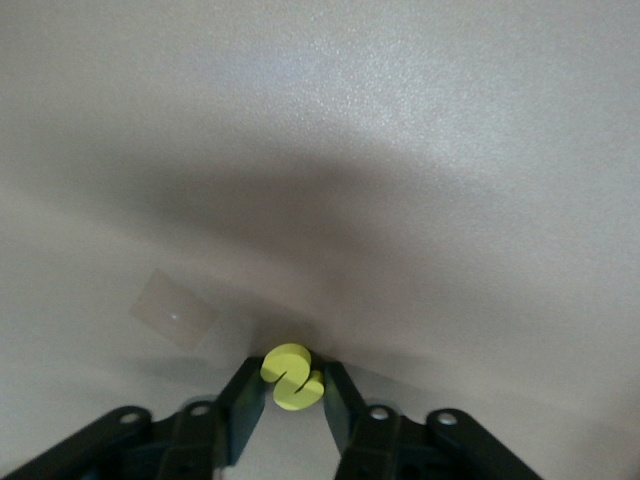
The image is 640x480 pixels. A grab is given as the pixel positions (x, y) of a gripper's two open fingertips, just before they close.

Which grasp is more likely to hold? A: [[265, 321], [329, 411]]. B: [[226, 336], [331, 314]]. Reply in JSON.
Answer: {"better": "A", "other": "slips"}

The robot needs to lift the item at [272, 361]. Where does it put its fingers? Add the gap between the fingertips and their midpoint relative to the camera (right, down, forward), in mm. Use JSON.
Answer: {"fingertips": [[246, 383], [346, 354]], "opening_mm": 42, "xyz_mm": [-10, 50, 152]}

